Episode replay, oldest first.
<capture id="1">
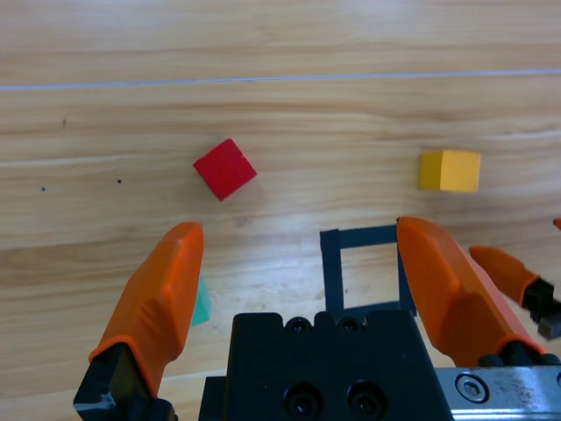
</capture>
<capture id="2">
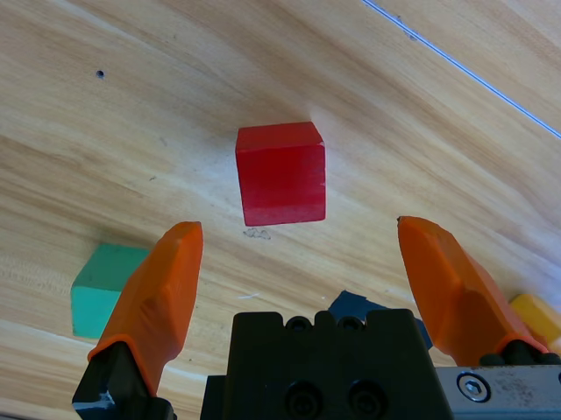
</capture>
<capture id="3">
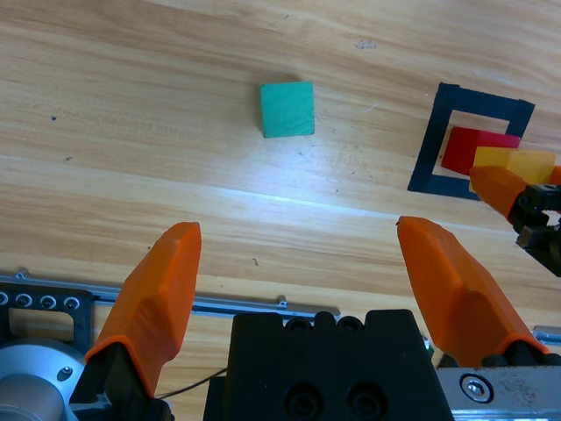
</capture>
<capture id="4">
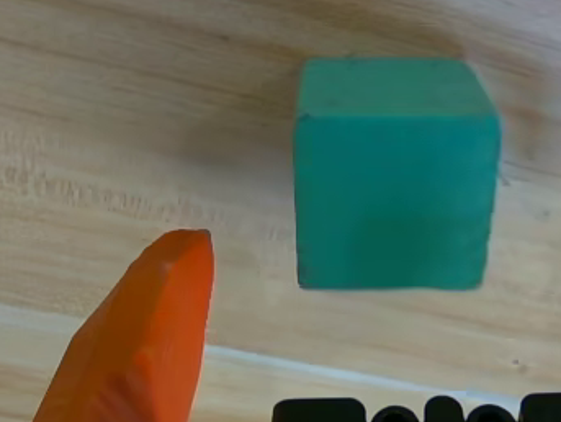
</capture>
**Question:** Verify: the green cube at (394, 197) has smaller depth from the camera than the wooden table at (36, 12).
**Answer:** Yes

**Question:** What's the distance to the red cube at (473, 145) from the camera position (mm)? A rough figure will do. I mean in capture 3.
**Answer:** ~298 mm

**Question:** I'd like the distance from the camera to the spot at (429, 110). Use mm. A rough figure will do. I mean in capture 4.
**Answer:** ~122 mm

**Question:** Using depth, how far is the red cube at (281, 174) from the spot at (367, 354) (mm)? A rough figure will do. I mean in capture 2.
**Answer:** ~102 mm

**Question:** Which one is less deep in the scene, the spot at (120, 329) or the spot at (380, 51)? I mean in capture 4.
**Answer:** The spot at (120, 329)

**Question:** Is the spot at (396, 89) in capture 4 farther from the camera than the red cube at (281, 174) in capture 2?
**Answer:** No

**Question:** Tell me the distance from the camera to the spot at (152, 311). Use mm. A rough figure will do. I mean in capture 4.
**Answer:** ~111 mm

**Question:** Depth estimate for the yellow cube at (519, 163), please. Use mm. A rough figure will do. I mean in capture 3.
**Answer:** ~261 mm

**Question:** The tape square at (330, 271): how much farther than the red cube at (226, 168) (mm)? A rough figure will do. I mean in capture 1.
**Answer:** ~60 mm

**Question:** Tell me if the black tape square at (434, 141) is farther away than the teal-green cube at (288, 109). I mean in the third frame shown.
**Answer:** Yes

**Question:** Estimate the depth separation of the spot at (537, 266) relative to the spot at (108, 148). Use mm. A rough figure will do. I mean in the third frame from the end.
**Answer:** ~60 mm

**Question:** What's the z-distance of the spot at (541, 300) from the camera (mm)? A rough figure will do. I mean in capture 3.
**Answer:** ~411 mm

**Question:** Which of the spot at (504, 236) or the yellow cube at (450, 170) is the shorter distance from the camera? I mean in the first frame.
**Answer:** The yellow cube at (450, 170)

